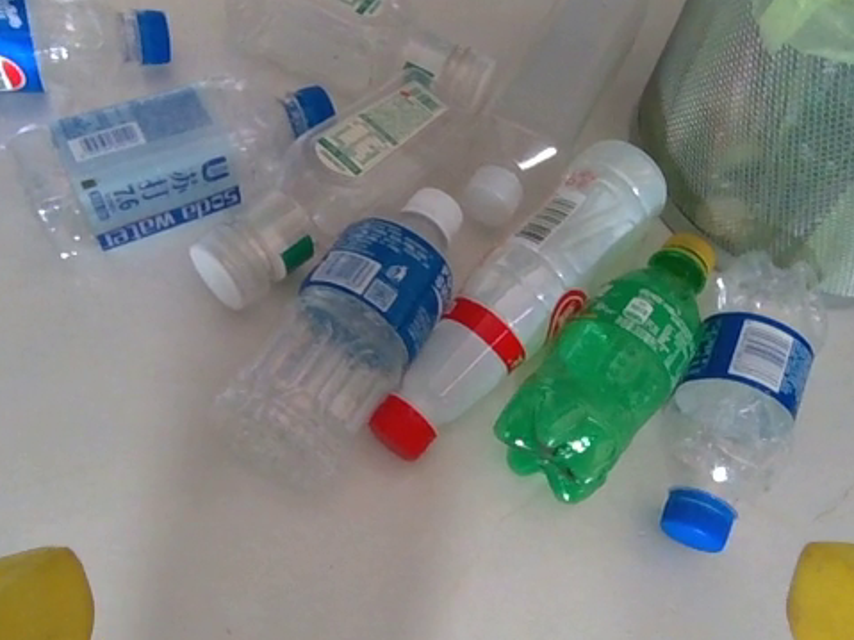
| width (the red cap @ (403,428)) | 2.9 cm. |
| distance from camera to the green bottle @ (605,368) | 32.1 cm. |
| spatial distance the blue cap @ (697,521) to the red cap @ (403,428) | 14.0 cm. |
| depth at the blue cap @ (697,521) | 31.6 cm. |
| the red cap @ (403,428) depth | 32.0 cm. |
